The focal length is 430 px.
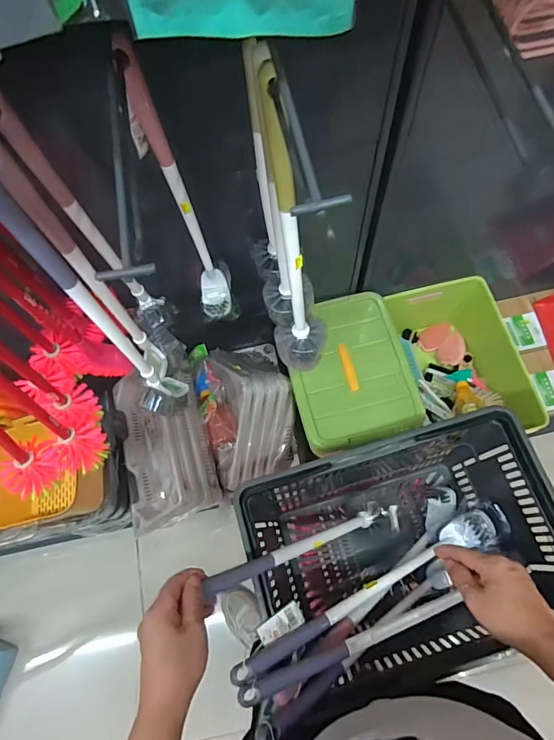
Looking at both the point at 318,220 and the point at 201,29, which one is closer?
the point at 201,29

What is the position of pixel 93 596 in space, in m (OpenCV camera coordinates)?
(-0.630, 0.780, 1.492)

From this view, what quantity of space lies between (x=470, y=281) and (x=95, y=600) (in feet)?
5.18

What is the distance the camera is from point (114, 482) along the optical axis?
3.438ft

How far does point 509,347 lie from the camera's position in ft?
3.62

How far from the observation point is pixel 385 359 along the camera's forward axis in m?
1.04

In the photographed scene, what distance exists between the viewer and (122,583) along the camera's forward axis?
5.130ft

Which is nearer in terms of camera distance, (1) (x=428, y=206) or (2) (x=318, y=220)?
(2) (x=318, y=220)

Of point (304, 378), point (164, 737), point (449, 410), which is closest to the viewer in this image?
point (164, 737)

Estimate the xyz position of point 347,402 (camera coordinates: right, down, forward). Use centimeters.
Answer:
(16.3, 7.6, 100.3)

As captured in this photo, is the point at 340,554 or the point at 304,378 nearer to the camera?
the point at 340,554

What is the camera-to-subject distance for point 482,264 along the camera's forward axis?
4.778 feet

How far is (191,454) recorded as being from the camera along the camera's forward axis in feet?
3.33

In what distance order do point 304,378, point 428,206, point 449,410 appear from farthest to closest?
point 428,206 → point 449,410 → point 304,378

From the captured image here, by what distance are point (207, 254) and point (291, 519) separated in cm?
56.6

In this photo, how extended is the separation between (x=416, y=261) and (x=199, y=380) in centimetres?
77.3

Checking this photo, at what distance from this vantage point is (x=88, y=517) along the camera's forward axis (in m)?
0.99

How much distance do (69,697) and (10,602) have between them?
392 millimetres

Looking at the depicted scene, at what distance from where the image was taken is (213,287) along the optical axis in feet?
2.69

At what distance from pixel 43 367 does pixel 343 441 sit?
61.9 cm

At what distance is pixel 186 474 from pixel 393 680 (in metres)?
0.55

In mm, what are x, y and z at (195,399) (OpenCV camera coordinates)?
(-217, 78, 1148)

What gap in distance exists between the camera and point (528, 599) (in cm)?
46.5
